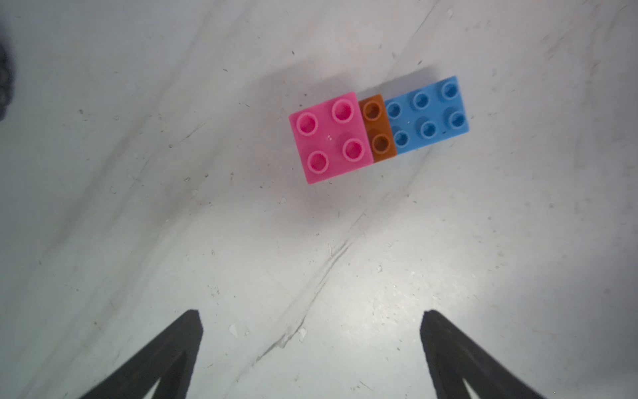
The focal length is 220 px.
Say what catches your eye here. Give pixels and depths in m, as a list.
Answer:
- pink brick (331, 138): 0.102 m

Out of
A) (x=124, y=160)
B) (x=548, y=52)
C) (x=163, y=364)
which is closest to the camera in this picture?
(x=163, y=364)

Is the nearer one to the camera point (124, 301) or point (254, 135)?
point (254, 135)

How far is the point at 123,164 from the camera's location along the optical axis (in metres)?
0.176

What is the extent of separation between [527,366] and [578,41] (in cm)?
20.4

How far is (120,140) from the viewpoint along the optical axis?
0.175 meters

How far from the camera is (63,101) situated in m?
0.177

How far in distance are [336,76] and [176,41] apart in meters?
0.120

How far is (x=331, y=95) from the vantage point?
0.512 feet

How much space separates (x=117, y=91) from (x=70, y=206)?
3.85 inches

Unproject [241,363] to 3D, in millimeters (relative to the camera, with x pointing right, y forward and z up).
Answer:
(-59, 180, -126)

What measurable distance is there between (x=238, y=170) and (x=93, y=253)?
14.3 cm

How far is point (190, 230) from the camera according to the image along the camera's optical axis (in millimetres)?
175

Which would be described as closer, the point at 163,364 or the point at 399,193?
the point at 163,364

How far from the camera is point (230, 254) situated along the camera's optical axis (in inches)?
6.84

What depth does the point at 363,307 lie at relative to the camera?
166 mm

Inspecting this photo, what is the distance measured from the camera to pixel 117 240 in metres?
0.183

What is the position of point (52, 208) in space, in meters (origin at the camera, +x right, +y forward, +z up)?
(-0.219, 0.187, -0.009)
